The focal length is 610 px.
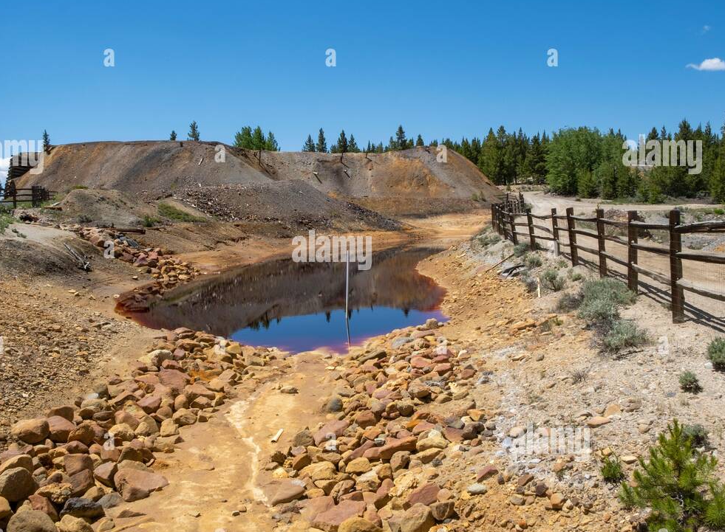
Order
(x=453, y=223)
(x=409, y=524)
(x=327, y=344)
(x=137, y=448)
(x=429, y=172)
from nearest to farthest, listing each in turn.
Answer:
1. (x=409, y=524)
2. (x=137, y=448)
3. (x=327, y=344)
4. (x=453, y=223)
5. (x=429, y=172)

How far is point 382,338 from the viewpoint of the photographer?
1514 centimetres

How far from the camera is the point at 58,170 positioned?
70.2 metres

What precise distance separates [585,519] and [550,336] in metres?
5.43

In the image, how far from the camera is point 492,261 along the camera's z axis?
22.7m

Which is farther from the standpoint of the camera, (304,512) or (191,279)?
(191,279)

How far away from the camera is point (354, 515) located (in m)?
6.16

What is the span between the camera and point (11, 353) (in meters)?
10.6

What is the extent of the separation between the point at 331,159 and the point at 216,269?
51401mm

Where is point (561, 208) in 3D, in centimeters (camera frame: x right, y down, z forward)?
(1508, -436, 4715)

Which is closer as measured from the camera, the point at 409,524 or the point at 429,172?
the point at 409,524

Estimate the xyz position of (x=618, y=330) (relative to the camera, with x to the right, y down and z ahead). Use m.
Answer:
(3.50, 0.89, 8.49)

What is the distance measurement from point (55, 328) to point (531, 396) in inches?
398

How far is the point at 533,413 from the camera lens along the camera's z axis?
7.30 meters

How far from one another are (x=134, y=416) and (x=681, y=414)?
7595mm

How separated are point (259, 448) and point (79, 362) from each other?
5.03 metres

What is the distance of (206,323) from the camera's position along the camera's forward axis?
61.4 feet

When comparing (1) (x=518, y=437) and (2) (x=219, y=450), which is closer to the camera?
(1) (x=518, y=437)

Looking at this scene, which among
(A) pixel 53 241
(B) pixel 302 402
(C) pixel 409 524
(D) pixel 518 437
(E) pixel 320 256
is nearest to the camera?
(C) pixel 409 524

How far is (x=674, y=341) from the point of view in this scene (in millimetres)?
7853

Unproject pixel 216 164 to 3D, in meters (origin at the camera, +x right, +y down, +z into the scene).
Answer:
(-15.22, -10.64, 62.95)

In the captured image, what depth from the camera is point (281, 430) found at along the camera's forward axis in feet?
30.5

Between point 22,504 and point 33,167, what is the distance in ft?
257
